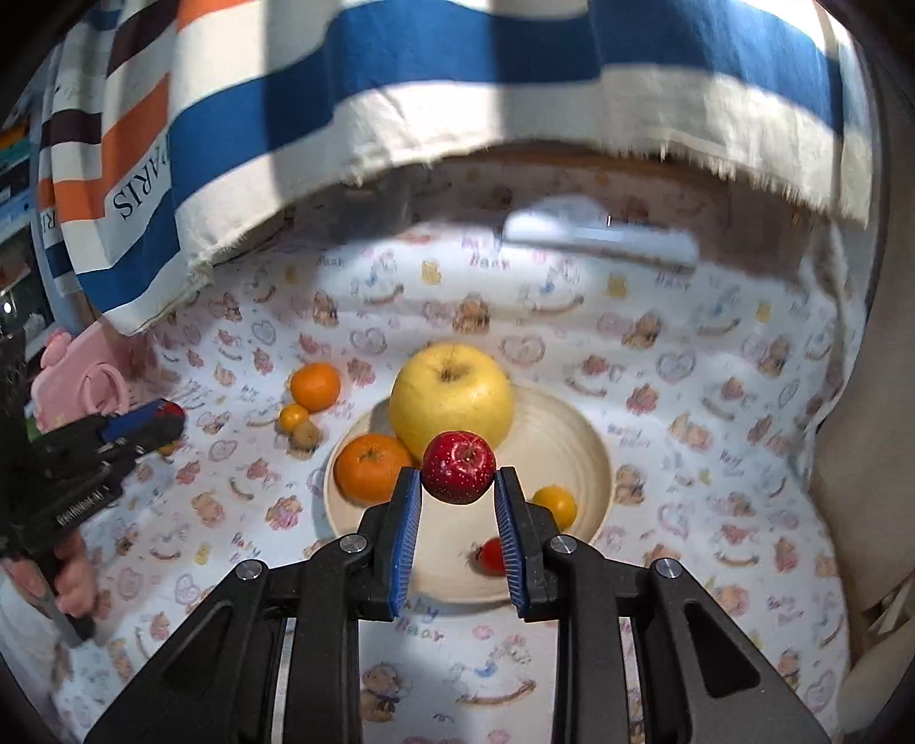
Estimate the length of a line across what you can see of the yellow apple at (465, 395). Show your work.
True span: about 8.3 cm
Opposite edges: (389, 407), (512, 389)
Span in the image = sqrt((512 - 389)^2 + (407 - 389)^2) = 124 px
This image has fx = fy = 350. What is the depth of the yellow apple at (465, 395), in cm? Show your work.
Depth = focal length * true span / span in the image = 350 * 8.3 / 124 = 23.4 cm
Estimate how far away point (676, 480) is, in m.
0.228
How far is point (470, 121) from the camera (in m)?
0.173
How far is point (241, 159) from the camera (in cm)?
16.5
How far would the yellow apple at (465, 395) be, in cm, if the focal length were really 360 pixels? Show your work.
Depth = focal length * true span / span in the image = 360 * 8.3 / 124 = 24.1 cm
